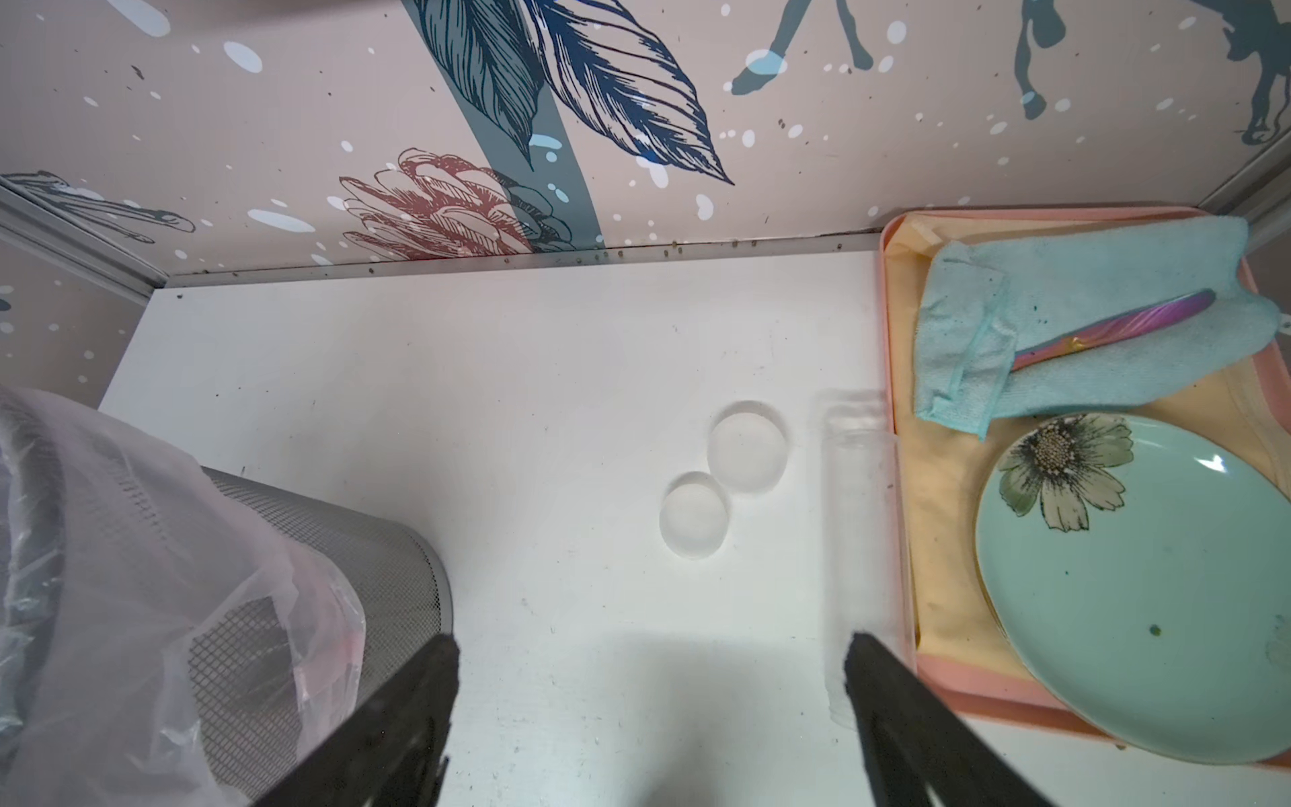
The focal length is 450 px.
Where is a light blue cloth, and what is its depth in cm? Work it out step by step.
Position in the image: (1090, 294)
Edge pixels: (1084, 232), (1102, 409)
Apparent size = sqrt((1102 - 1084)^2 + (409 - 232)^2) = 178 px
Real size ≈ 14.2 cm
Distance from the camera = focal length * real size / apparent size = 450 * 14.2 / 178 = 35.9 cm
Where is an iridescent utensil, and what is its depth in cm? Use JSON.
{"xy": [1118, 324], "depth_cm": 36.1}
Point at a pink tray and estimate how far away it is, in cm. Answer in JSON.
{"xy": [891, 294], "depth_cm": 40.6}
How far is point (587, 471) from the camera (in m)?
0.407
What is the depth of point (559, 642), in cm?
36.3
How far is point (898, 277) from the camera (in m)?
0.408
